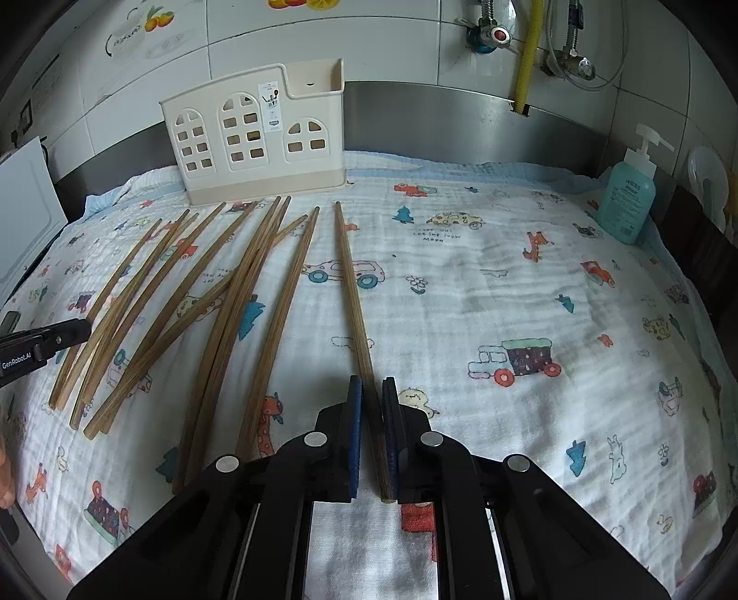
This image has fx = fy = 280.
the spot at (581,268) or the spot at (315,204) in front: the spot at (581,268)
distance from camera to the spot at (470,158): 348 mm
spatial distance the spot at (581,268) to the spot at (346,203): 224 mm
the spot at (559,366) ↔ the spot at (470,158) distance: 337 mm
